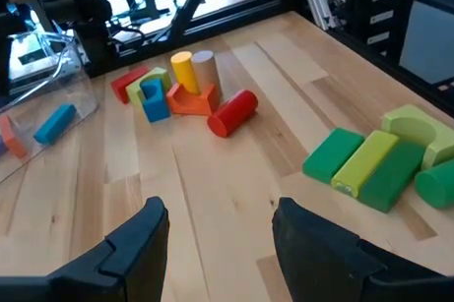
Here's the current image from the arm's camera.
Input: Slicing the image top to bottom at a point between the green block at (323, 162) and the orange arch block at (11, 137), would the orange arch block at (11, 137) be in the right or left half?
Output: Left.
Input: Looking through the wrist camera, on which side of the gripper would you find the orange arch block at (11, 137): left or right?
Output: Left.
Input: Where should a robot be, left or right of the green block at (323, 162), to pull it away from the side edge of the picture it's nearest?
Output: Left.
